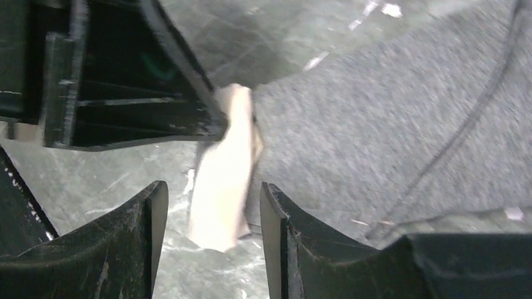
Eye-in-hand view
1. Someone sharing the camera's viewpoint is told to glance toward the white fleck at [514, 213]. With 12 o'clock straight ahead, should they glance nearer 3 o'clock or 9 o'clock? Return JSON.
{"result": "3 o'clock"}
2. Which direction, left or right, do you sweep the white fleck to get it closer to the gripper, as the camera sees it? Return JSON.
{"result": "left"}
